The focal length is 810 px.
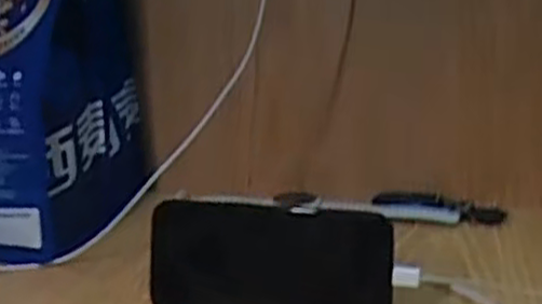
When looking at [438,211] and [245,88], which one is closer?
[438,211]

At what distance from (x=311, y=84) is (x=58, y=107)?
20.7cm

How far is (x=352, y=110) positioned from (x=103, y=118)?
0.681 ft

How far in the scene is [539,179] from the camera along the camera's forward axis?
0.774m

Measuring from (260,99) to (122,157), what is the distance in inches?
5.19

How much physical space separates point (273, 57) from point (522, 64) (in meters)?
0.194

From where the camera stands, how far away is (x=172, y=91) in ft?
2.829

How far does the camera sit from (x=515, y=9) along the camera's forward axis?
0.478 metres

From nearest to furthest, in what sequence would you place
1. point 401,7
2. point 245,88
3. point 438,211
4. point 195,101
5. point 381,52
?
point 401,7
point 381,52
point 438,211
point 245,88
point 195,101

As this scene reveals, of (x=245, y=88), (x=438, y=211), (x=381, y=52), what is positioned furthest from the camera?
(x=245, y=88)

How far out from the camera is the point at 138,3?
29.39 inches

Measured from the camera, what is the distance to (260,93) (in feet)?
2.349

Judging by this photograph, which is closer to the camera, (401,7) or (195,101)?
(401,7)

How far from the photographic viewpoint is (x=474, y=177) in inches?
29.94

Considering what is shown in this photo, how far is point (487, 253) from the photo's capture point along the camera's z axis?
0.617 metres

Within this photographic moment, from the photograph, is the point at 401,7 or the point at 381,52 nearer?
the point at 401,7

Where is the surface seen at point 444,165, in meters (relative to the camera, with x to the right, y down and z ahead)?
(0.158, 0.012, 0.744)

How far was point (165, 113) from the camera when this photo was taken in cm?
90.8

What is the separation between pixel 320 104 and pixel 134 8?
0.196m

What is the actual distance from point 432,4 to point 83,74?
0.996ft

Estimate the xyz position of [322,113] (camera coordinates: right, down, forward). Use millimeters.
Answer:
(45, -34, 717)

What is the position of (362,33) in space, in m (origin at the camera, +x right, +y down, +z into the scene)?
(0.063, -0.081, 0.556)

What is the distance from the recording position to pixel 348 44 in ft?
1.916
